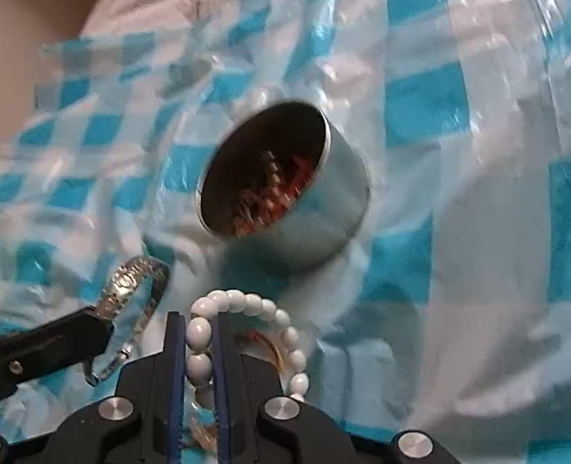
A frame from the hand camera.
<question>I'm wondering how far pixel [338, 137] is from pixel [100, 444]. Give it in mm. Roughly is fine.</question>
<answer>196</answer>
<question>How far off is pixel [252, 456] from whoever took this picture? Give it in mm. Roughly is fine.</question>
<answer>69</answer>
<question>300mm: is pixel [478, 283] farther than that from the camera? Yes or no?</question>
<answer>No.</answer>
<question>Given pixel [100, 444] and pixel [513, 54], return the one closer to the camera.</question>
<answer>pixel [100, 444]</answer>
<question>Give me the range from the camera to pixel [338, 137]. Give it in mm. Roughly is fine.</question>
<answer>226</answer>
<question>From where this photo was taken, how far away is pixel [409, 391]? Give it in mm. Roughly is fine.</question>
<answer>166</answer>
